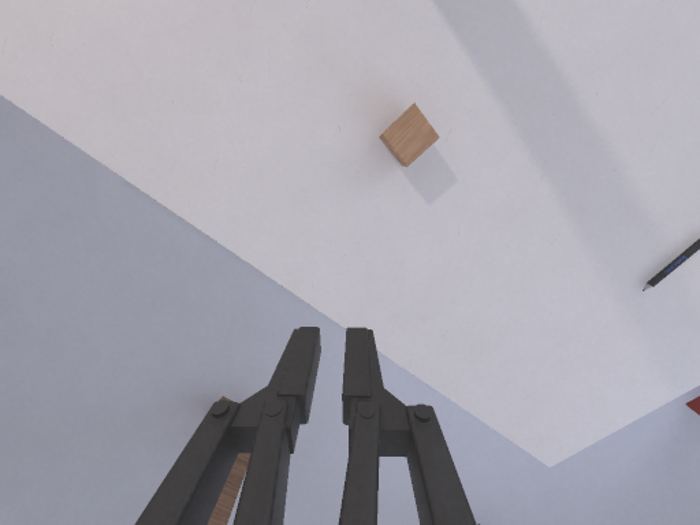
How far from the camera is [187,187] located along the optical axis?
0.283 meters

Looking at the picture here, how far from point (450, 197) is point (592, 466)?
2.505m

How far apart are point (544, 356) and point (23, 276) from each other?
2.133 metres

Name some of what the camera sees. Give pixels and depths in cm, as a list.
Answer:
- cube [409, 136]: 22.6 cm
- pen [673, 265]: 29.2 cm

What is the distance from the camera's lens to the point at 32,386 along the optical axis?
163.2 cm

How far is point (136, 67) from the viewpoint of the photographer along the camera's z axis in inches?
9.59

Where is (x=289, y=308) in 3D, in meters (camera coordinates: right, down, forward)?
(-0.309, 0.233, 1.358)

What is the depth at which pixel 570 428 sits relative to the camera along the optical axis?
1.311 feet

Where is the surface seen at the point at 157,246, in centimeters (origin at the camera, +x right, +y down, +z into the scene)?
(-90.0, -7.4, 125.3)

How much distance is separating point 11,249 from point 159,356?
837 millimetres

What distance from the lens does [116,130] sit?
0.264m

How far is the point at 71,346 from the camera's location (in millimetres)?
1502

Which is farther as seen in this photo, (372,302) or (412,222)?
(372,302)

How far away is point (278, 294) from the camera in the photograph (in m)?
1.330

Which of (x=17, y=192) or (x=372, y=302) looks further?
(x=17, y=192)

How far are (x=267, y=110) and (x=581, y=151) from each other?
30.4cm

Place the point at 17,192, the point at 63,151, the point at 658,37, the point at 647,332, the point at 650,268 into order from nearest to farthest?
the point at 658,37 → the point at 650,268 → the point at 647,332 → the point at 63,151 → the point at 17,192

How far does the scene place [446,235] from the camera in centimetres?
29.4
